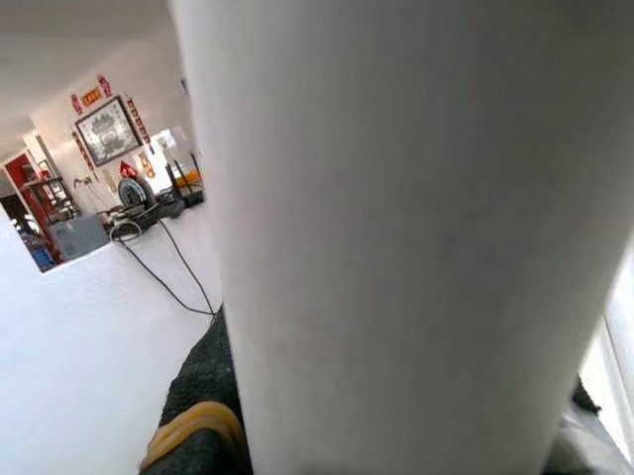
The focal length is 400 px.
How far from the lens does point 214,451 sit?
0.064m

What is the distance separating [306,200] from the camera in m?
0.054

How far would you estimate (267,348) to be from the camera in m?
0.062

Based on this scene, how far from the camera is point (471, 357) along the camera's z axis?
5.7cm

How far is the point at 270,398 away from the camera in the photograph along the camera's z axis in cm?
6.6

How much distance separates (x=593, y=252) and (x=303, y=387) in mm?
46

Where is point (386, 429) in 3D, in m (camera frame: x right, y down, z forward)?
(0.011, 0.031, 0.062)

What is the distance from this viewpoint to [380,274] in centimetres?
5.5

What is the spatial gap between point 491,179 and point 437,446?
1.67 inches

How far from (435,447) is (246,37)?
0.218ft

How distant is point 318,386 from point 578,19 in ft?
0.197

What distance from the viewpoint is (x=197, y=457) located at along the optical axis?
0.063m

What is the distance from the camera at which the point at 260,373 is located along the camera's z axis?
6.5 centimetres

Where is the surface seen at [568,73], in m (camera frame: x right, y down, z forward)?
(0.032, -0.020, 0.050)

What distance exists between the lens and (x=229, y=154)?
56 mm

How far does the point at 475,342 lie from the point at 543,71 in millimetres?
37

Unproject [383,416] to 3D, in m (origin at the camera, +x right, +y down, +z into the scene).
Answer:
(0.010, 0.028, 0.061)

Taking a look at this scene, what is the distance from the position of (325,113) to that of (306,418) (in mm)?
47
